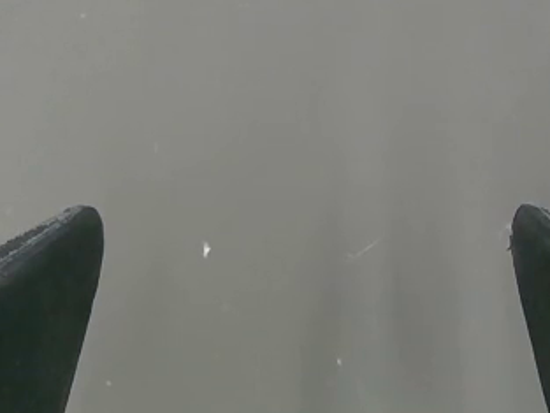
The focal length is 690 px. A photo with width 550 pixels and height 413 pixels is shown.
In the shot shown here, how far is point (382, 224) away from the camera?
11.81 inches

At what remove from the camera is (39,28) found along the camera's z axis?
0.385 metres

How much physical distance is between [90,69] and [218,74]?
0.073 m

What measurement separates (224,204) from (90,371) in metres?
0.092

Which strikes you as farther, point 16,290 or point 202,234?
point 202,234

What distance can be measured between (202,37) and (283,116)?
6.7 centimetres

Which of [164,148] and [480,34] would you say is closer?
[480,34]

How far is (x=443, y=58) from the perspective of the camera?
0.316 m

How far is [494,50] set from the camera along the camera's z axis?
0.311m

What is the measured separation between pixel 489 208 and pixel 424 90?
6.4 centimetres

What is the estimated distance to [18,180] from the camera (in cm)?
35.6

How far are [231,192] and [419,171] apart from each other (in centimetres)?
8.7

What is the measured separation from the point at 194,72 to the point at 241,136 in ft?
0.152

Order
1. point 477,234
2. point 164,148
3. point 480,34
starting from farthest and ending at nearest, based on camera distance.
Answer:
point 164,148
point 480,34
point 477,234

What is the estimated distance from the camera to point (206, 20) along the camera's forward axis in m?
0.358

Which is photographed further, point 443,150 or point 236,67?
point 236,67

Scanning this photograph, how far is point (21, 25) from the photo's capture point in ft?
1.277

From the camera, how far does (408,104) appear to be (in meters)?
0.314

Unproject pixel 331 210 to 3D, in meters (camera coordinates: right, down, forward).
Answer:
(0.025, 0.001, 0.308)

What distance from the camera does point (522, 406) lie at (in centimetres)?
26.4

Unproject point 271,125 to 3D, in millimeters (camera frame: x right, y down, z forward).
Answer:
(-1, -39, 329)

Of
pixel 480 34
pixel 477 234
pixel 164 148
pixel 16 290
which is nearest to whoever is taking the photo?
pixel 16 290

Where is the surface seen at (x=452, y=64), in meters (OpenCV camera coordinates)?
(0.084, -0.067, 0.314)
